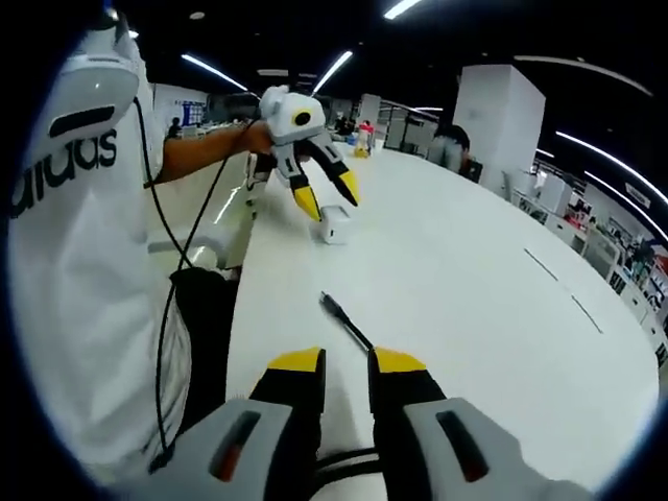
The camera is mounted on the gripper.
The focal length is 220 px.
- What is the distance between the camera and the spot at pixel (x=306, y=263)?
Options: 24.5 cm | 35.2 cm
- 24.5 cm
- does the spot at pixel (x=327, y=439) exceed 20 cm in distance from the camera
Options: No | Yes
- No
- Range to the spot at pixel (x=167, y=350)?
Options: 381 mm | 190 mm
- 190 mm
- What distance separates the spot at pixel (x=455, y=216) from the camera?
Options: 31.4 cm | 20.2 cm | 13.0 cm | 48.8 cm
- 48.8 cm
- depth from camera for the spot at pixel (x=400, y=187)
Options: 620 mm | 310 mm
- 620 mm
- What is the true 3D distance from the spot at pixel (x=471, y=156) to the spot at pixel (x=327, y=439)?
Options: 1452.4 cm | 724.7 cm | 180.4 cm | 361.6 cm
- 361.6 cm
